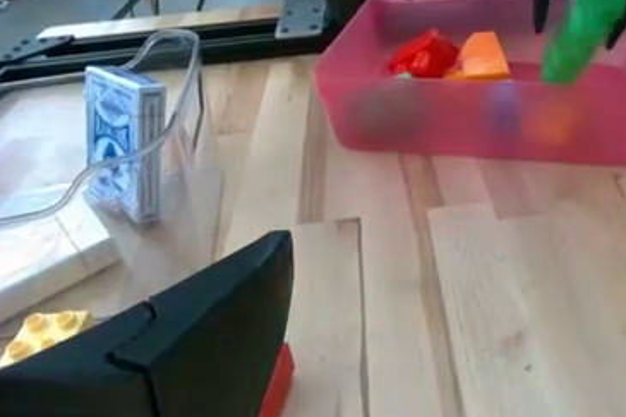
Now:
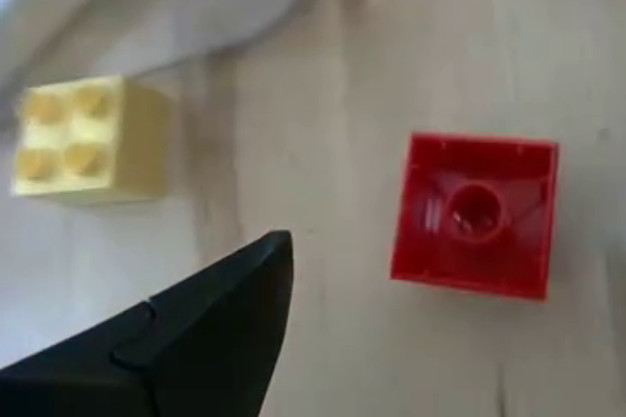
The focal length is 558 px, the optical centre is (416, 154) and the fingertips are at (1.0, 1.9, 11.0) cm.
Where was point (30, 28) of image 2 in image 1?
[44, 288]
